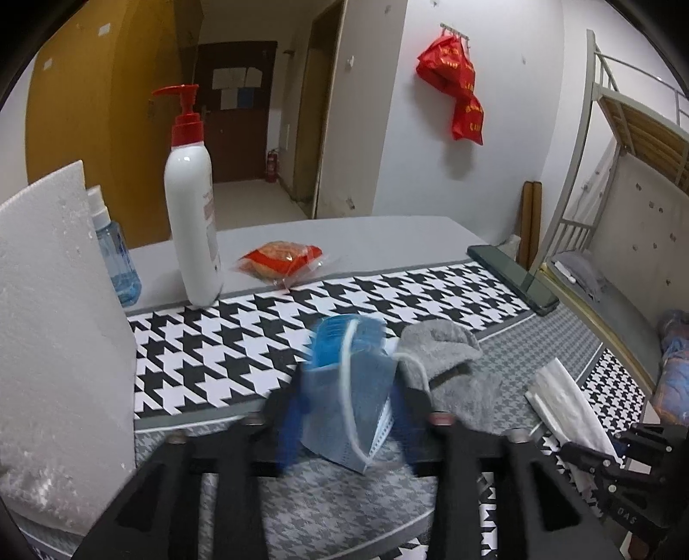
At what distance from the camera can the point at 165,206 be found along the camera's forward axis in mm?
1687

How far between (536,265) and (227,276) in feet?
4.615

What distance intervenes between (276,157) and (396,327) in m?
3.559

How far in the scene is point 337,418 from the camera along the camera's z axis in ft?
0.378

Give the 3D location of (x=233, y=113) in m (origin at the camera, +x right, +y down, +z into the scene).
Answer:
(-1.455, -2.391, 2.569)

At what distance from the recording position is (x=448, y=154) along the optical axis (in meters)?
1.234

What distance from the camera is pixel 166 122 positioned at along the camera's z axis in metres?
1.425

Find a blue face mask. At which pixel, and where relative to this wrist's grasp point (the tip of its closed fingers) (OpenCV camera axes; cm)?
(339, 375), offset (-0.2, -0.4, -2.4)

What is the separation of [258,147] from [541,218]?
3413 mm

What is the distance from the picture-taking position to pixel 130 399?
0.439 ft

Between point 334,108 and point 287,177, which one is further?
point 287,177

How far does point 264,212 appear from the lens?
2.359 metres

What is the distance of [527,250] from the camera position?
1.897 meters

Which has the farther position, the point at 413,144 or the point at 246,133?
the point at 246,133

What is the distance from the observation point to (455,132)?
109.9 centimetres

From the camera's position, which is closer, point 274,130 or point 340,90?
point 340,90

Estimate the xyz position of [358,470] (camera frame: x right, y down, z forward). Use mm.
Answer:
(7, 101, 134)
